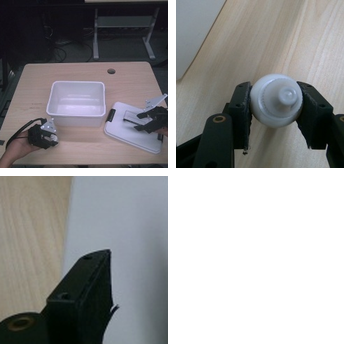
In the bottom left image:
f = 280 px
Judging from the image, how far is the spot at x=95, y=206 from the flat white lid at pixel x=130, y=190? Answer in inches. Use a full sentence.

The spot at x=95, y=206 and the flat white lid at pixel x=130, y=190 are 1 inch apart.

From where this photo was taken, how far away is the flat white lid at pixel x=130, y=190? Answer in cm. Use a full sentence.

The camera is separated from the flat white lid at pixel x=130, y=190 by 17 centimeters.

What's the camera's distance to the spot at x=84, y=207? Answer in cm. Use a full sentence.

The depth of the spot at x=84, y=207 is 17 centimeters.

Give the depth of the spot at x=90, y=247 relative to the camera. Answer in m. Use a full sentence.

From the lens, the spot at x=90, y=247 is about 0.17 meters away.

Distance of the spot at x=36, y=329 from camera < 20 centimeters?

Yes

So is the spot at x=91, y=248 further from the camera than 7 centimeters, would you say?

Yes

